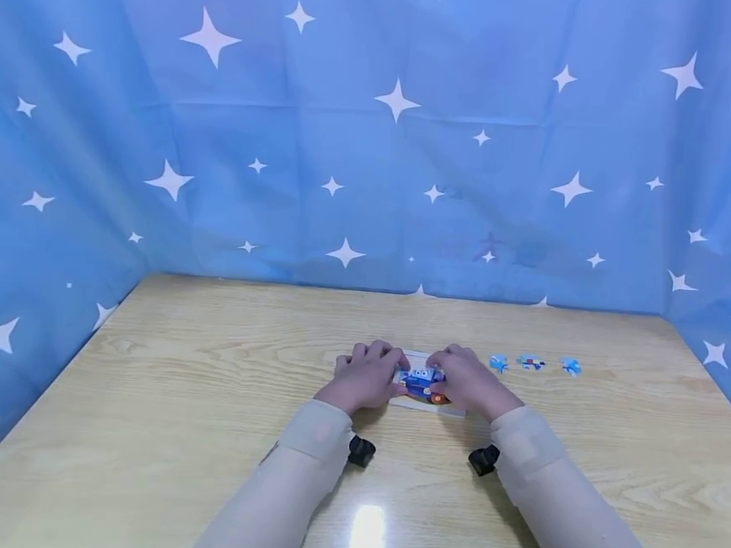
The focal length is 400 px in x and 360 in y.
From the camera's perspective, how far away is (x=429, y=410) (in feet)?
1.795

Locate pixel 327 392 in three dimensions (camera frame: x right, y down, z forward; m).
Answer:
(-0.044, 0.156, 0.478)

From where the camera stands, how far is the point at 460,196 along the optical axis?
63.5cm

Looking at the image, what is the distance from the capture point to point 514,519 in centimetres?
43.5

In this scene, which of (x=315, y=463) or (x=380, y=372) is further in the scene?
(x=380, y=372)

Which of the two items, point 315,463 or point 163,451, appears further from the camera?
point 163,451

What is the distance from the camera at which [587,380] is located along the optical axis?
60.2 cm

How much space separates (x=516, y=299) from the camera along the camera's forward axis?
73.9 centimetres

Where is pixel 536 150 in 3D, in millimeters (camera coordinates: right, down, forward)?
(250, -200, 562)

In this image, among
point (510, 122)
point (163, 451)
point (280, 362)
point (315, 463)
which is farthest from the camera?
point (280, 362)

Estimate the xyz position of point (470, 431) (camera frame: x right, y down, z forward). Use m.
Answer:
(0.142, 0.237, 0.523)

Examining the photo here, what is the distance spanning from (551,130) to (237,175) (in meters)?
0.457

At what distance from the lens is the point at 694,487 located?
18.52 inches

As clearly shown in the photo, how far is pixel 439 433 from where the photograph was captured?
20.43 inches

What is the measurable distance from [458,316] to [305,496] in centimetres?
41.1

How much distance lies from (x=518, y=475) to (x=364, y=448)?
17.5 centimetres

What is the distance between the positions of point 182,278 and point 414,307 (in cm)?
41.7

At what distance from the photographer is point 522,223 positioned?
0.652 meters

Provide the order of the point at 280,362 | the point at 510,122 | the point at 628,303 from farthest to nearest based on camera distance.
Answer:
the point at 628,303
the point at 280,362
the point at 510,122

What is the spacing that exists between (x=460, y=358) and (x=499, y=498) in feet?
0.608

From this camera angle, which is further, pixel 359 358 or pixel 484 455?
pixel 359 358

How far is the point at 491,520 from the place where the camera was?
1.426 feet

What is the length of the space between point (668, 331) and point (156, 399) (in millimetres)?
856
